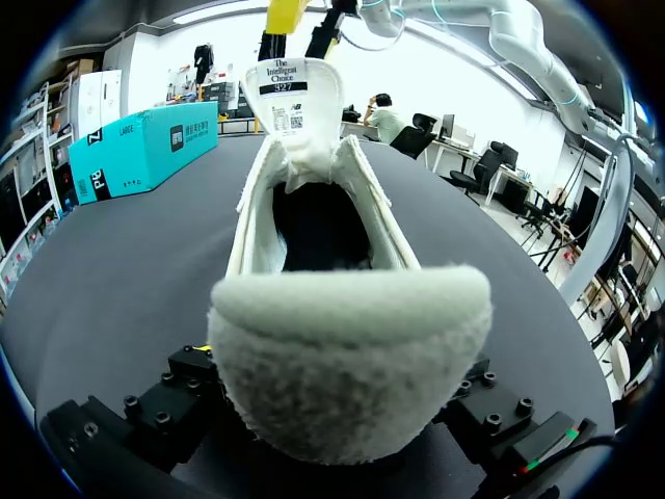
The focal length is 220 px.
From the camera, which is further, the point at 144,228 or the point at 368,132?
the point at 368,132

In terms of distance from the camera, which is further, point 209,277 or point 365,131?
point 365,131

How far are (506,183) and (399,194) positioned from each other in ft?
15.29

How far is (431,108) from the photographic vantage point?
8.325 feet

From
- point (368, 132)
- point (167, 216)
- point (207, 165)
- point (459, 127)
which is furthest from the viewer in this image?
point (459, 127)

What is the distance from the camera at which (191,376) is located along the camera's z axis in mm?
57

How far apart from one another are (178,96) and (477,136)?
16.023 ft

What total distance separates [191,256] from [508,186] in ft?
16.35

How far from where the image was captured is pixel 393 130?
1991 millimetres

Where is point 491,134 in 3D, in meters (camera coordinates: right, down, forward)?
(2.968, -2.211, 2.739)

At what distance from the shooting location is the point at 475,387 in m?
0.05

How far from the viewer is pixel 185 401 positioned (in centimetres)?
4.3

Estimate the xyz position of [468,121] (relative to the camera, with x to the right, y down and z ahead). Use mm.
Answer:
(2319, -2253, 2628)

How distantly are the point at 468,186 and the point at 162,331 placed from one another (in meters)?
3.11

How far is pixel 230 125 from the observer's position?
245.6 cm

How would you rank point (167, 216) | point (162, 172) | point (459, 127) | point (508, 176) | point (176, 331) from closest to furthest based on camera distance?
point (176, 331), point (167, 216), point (162, 172), point (459, 127), point (508, 176)

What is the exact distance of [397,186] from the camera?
1.335 ft

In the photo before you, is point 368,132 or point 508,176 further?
point 508,176

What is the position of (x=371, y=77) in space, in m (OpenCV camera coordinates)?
(0.570, -2.446, 2.248)

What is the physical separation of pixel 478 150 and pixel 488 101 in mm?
1016

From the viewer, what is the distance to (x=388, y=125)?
1994 mm

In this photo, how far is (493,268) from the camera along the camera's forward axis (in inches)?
9.02
